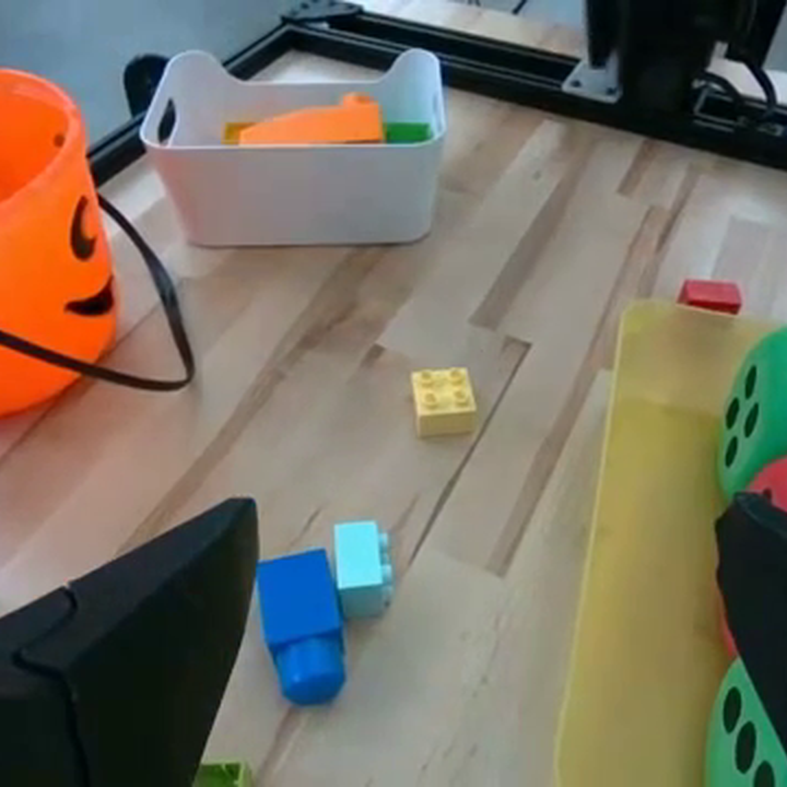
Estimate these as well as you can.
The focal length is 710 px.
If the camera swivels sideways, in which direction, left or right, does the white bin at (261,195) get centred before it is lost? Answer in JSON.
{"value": "left"}
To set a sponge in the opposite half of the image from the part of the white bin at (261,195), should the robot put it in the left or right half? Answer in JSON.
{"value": "right"}
